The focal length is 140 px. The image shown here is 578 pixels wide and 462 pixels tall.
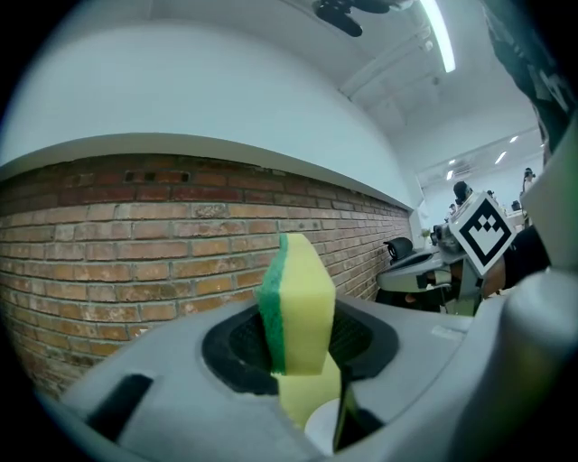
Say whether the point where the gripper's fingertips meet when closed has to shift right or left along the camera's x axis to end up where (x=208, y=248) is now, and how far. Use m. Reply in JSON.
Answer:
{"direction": "left", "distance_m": 0.265}

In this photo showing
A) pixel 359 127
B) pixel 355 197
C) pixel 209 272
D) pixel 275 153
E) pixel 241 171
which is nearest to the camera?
pixel 209 272

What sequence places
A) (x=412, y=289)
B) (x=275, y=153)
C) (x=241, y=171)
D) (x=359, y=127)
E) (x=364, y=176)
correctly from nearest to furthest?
(x=412, y=289)
(x=275, y=153)
(x=241, y=171)
(x=364, y=176)
(x=359, y=127)

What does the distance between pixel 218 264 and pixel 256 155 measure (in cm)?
37.5

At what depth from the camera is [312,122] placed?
579mm

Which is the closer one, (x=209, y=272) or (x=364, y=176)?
(x=209, y=272)

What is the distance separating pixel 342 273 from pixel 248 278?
50.3 cm

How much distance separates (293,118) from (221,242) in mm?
579

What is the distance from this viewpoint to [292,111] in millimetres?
506

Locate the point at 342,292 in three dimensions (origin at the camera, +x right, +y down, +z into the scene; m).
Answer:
(0.267, 0.341, 0.669)

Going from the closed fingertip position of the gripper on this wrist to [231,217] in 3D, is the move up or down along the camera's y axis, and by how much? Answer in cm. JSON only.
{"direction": "up", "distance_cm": 9.5}

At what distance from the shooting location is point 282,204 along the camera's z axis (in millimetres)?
559

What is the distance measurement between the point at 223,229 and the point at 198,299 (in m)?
0.227

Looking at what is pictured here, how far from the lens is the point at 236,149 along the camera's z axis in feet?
1.202

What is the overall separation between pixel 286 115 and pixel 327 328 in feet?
2.236

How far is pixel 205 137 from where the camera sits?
289mm

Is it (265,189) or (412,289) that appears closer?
(412,289)

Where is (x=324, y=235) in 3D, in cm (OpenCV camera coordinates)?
(15.9, 2.8, 66.9)

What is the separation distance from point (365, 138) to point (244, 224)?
1.310 metres

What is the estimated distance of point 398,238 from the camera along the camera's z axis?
0.961 meters

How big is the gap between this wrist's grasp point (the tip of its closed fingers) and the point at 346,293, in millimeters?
712

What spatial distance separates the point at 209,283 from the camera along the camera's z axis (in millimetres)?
354

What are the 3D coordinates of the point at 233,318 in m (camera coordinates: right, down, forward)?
(-0.036, 0.053, 0.069)

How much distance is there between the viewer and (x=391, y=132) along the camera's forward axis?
207.8cm

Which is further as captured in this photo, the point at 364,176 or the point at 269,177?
the point at 364,176

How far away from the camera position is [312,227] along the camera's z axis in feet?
2.073

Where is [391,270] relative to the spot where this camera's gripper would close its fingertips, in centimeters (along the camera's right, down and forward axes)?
(14.8, 1.1, 7.4)
